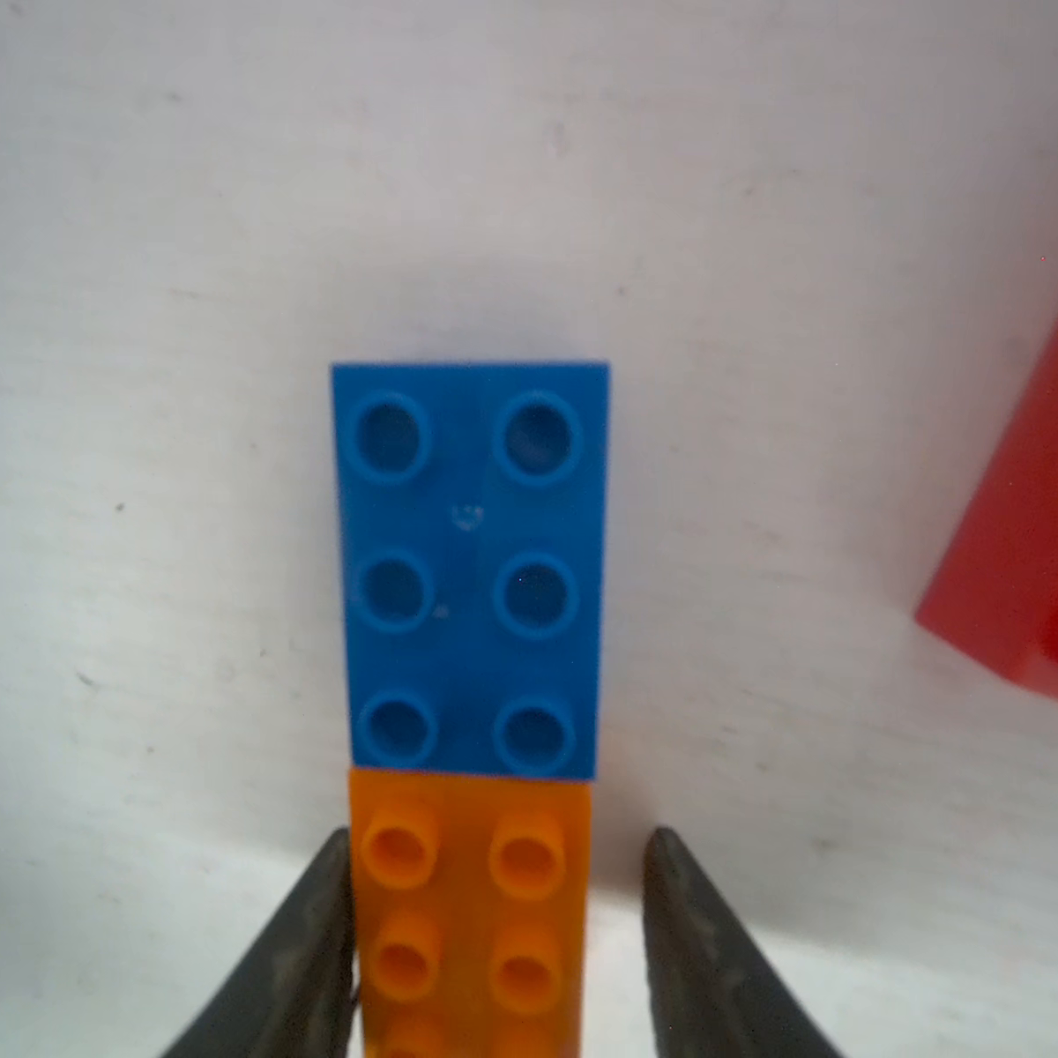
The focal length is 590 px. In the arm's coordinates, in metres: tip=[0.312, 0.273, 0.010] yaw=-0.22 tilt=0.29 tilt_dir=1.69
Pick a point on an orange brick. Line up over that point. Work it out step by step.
Orange brick: at (469, 905)
Spot straight below the gripper: (495, 863)
Offset right in the image ≈ -0.002 m
Offset up in the image ≈ 0.008 m (measured in the arm's xy plane; from this camera angle, the point appears below the landing spot)
Image right, in the arm's axes = (cos(yaw), sin(yaw)) = (cos(-0.22), sin(-0.22)) = (0.976, -0.218)
Image up, in the arm's axes = (-sin(yaw), cos(yaw)) = (0.218, 0.976)
Move = offset right × image right + offset up × image up = -0.002 × (0.976, -0.218) + 0.008 × (0.218, 0.976) = (0.000, 0.008) m
Goal = tip + move = (0.312, 0.273) + (0.000, 0.008) = (0.312, 0.281) m
Distance to move = √(0.000² + 0.008²) = 0.008 m
Lined up before moving (within 0.02 m)? 0.008 < 0.02, so yes
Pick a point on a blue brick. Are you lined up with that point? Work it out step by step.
Blue brick: at (469, 567)
Spot straight below the gripper: (495, 863)
Offset right in the image ≈ -0.001 m
Offset up in the image ≈ 0.051 m
Image right, in the arm's axes = (cos(yaw), sin(yaw)) = (cos(-0.22), sin(-0.22)) = (0.976, -0.218)
Image up, in the arm's axes = (-sin(yaw), cos(yaw)) = (0.218, 0.976)
Move = offset right × image right + offset up × image up = -0.001 × (0.976, -0.218) + 0.051 × (0.218, 0.976) = (0.010, 0.050) m
Goal = tip + move = (0.312, 0.273) + (0.010, 0.050) = (0.322, 0.323) m
Distance to move = √(0.010² + 0.050²) = 0.051 m
Lined up (within 0.02 m)? 0.051 ≥ 0.02, so no
